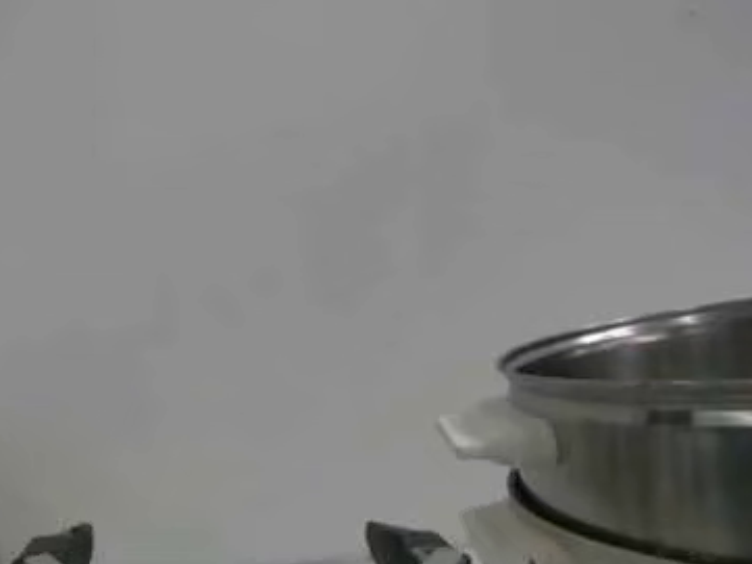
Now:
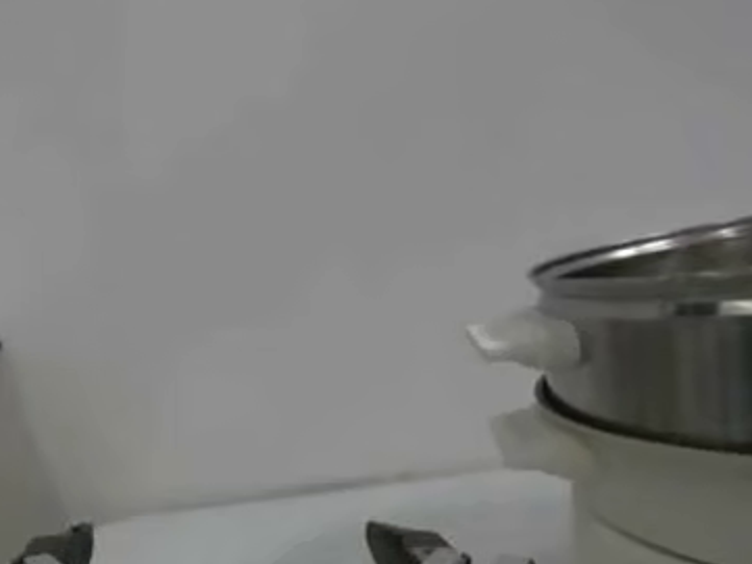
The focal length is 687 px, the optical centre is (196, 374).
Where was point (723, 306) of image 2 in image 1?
[698, 416]
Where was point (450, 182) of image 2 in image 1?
[409, 261]
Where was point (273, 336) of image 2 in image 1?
[234, 412]
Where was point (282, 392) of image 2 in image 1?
[243, 469]
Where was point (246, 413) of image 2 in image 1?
[207, 491]
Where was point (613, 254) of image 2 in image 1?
[580, 340]
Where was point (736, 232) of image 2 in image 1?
[697, 319]
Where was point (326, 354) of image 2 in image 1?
[287, 431]
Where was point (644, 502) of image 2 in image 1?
out of view
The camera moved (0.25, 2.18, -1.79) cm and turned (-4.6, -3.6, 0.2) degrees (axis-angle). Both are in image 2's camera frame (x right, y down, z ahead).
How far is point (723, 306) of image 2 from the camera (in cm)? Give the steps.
Match in image 1: (698, 416)
Lens distortion: too large to triangulate
Depth by eye ≈ 26.4 cm
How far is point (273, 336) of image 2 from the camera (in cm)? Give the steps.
Match in image 1: (234, 412)
Lens distortion: small
Without the rotation = (234, 412) rotated by (4.6, 3.6, -0.2) degrees = (277, 357)
Parallax in y = 357 - 336 = 21 px
Pixels from centre = 357 - 374 = -17 px
Depth = (focal length · move down - pixels from centre · move ahead) / parallax = (687 · 2.18 - (-17) · (-1.79)) / 21 = (1497.66 - 30.43) / 21 = 1467.23 / 21 = 69.9 cm
